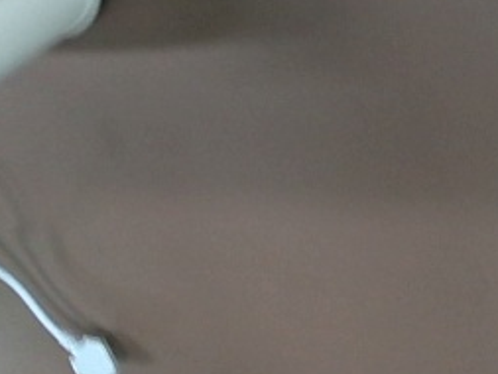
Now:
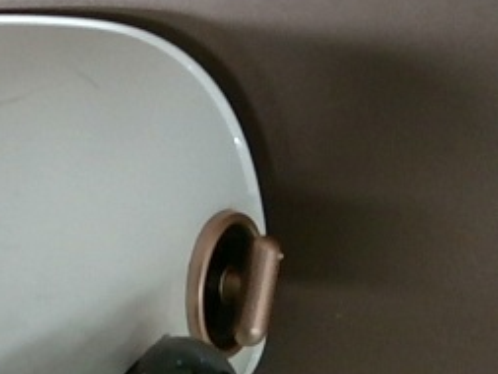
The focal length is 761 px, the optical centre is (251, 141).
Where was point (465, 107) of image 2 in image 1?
out of view
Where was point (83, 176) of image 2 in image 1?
out of view
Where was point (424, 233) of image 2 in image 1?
out of view
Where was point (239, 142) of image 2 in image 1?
out of view
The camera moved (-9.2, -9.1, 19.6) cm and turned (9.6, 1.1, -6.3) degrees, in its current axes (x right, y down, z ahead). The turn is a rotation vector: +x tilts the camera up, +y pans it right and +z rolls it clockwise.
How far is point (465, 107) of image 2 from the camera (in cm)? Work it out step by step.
In image 1: out of view, so can't triangulate
Estimated depth ≈ 20.6 cm
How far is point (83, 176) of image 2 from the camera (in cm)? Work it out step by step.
In image 1: out of view, so can't triangulate
Estimated depth ≈ 16.9 cm
